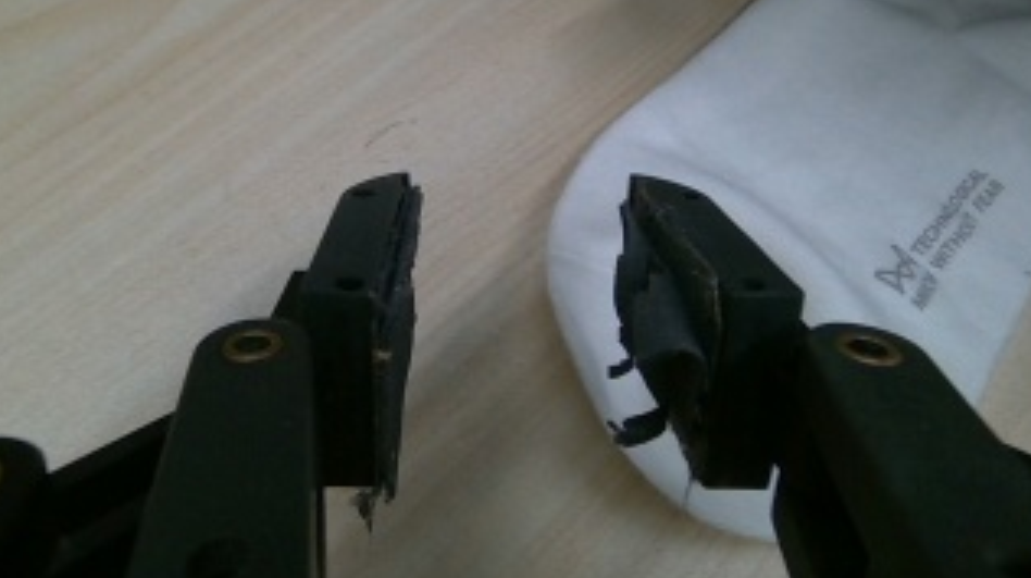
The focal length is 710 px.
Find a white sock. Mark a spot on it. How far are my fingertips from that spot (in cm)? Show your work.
Where the fingertips would meet: pixel (520, 246), depth ~ 11.4 cm
White sock: pixel (876, 184), depth ~ 15.1 cm
Forward = object depth - fingertip depth = 15.1 - 11.4 = 3.7 cm
Right of the fingertips ~ 7.9 cm
Down from the fingertips ~ -1.1 cm
Straight-line distance = sqrt(forward**2 + right**2 + down**2) = sqrt(3.7**2 + 7.9**2 + (-1.1)**2) = 8.8 cm
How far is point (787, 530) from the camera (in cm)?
6.6
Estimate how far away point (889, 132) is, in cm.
15.8
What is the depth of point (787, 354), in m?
0.07
